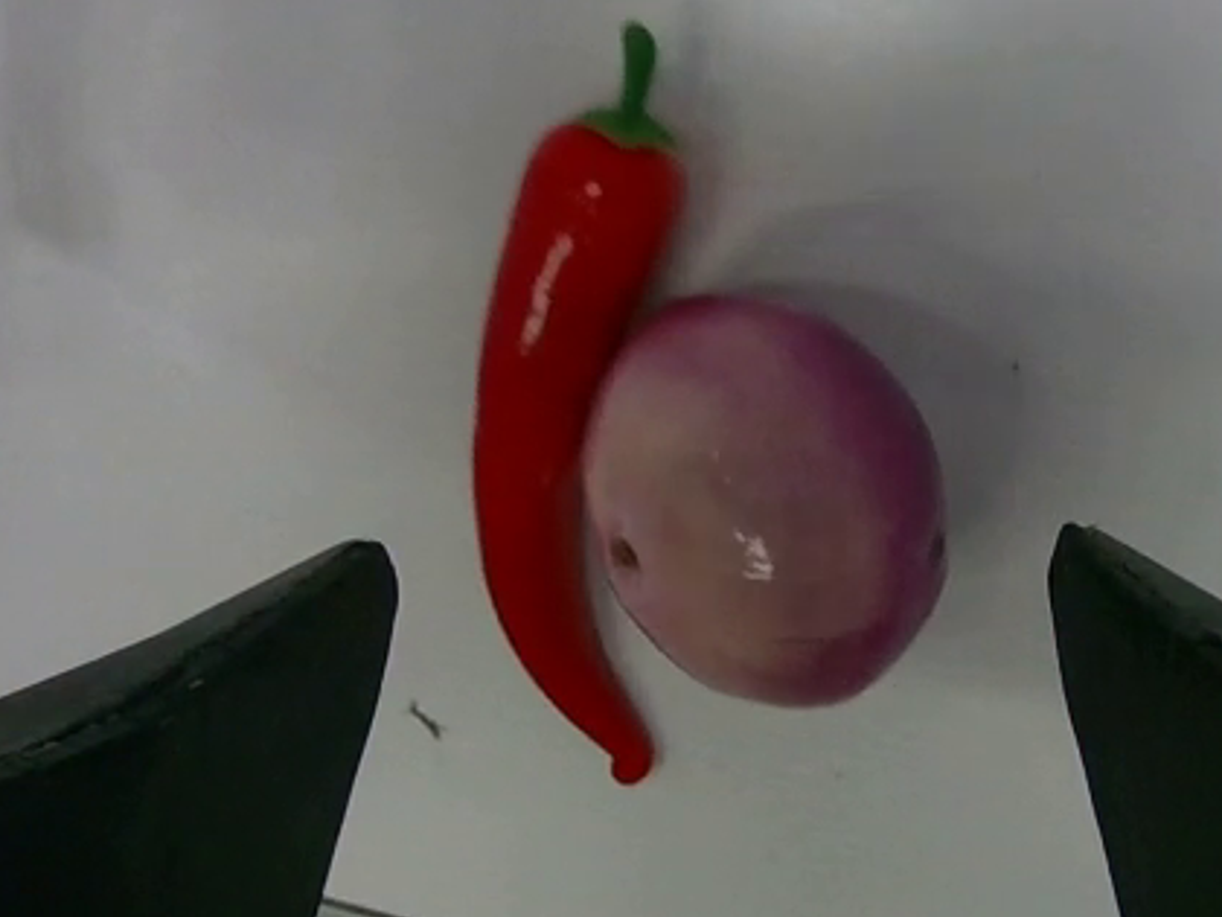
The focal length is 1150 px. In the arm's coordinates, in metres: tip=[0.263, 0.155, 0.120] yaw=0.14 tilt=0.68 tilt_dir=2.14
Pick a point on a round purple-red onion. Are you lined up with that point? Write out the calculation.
Round purple-red onion: pixel (763, 470)
Where the gripper would land if it went straight down: (806, 469)
Error right in the image ≈ -0.007 m
Error up in the image ≈ 0.000 m
Image right, in the arm's axes = (cos(yaw), sin(yaw)) = (cos(0.14), sin(0.14)) = (0.990, 0.140)
Image up, in the arm's axes = (-sin(yaw), cos(yaw)) = (-0.140, 0.990)
Move = error right * image right + error up * image up = -0.007 * (0.990, 0.140) + 0.000 * (-0.140, 0.990) = (-0.007, -0.001) m
Target = tip + move = (0.263, 0.155) + (-0.007, -0.001) = (0.256, 0.154) m
Distance to move = sqrt((-0.007)^2 + (-0.001)^2) = 0.007 m
Lined up (within 0.02 m)? 0.007 < 0.02, so yes
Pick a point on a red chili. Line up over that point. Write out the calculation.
Red chili: pixel (600, 187)
Where the gripper would land if it went straight down: (806, 469)
Error right in the image ≈ -0.051 m
Error up in the image ≈ 0.042 m
Image right, in the arm's axes = (cos(yaw), sin(yaw)) = (cos(0.14), sin(0.14)) = (0.990, 0.140)
Image up, in the arm's axes = (-sin(yaw), cos(yaw)) = (-0.140, 0.990)
Move = error right * image right + error up * image up = -0.051 * (0.990, 0.140) + 0.042 * (-0.140, 0.990) = (-0.056, 0.034) m
Target = tip + move = (0.263, 0.155) + (-0.056, 0.034) = (0.207, 0.189) m
Distance to move = sqrt((-0.056)^2 + 0.034^2) = 0.066 m
Lined up already (within 0.02 m)? 0.066 >= 0.02, so no
